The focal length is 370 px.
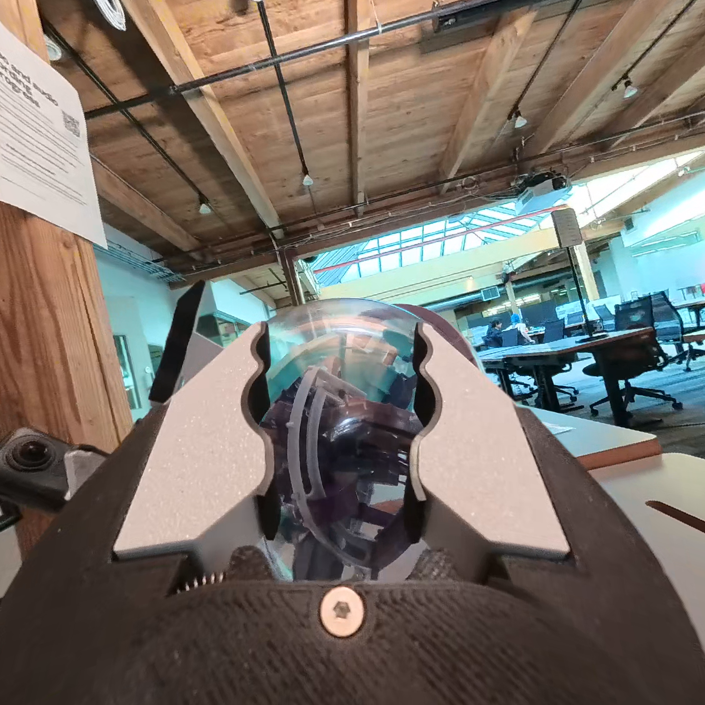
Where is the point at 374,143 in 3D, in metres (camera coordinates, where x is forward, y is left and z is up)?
(4.255, -0.241, 2.397)

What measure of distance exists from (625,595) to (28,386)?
3.020 ft

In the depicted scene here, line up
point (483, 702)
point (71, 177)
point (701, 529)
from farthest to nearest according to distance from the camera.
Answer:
point (71, 177), point (701, 529), point (483, 702)

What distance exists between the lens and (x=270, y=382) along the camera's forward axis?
148mm

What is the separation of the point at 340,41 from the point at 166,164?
226.6 centimetres

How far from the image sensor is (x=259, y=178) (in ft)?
14.225

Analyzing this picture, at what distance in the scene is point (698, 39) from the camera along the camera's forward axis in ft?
13.053

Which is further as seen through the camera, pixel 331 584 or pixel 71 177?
pixel 71 177

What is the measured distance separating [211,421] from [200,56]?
11.536 ft

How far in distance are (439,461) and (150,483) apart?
58 millimetres

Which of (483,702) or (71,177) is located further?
(71,177)

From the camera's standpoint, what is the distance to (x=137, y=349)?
3876 mm

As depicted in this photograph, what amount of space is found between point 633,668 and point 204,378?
9.8 centimetres

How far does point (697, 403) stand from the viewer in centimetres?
322.3

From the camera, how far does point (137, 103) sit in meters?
2.334

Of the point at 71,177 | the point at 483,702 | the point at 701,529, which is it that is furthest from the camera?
the point at 71,177

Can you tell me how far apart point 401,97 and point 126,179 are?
2903mm

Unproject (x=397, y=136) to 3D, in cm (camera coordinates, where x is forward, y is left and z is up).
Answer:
(422.8, -50.3, 245.5)

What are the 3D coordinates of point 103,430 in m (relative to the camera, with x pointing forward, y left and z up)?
(0.749, 0.522, -0.164)

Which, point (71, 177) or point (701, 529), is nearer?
point (701, 529)

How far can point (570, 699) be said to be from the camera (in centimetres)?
4.3

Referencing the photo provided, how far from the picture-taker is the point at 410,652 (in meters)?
0.046

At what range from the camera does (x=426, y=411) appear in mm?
103
